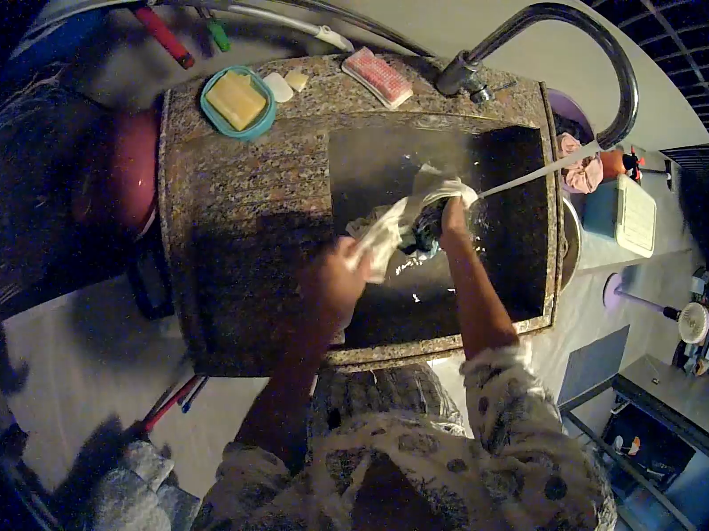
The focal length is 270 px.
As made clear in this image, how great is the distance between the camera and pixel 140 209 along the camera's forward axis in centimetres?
47.3

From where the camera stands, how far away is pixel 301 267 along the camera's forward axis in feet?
1.66

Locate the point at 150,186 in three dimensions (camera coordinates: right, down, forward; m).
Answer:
(-0.455, -0.174, 0.461)

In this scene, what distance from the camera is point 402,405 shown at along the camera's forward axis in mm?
539

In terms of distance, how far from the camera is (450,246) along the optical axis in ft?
1.55

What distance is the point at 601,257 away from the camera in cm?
90.4

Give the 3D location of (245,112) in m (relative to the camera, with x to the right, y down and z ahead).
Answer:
(-0.183, -0.251, 0.373)

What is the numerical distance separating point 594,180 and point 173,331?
1309 mm

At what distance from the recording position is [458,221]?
484 millimetres

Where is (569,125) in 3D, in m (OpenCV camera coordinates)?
(0.756, -0.510, 0.649)

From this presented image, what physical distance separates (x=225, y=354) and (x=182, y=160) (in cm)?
39.1

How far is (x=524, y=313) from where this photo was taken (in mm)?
543

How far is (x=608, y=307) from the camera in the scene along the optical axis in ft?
4.77

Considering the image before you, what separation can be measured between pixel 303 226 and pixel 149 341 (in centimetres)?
47.5

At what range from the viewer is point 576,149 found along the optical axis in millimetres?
640
